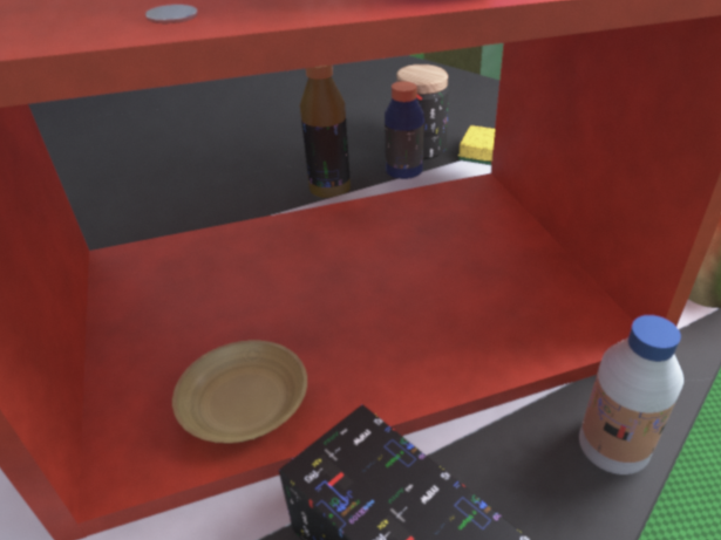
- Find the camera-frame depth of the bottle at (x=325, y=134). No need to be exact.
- 28 inches.
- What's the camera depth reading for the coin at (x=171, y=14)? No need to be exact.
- 11 inches.
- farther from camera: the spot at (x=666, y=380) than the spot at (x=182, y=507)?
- No.
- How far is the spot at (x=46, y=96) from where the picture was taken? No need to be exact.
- 10 inches.
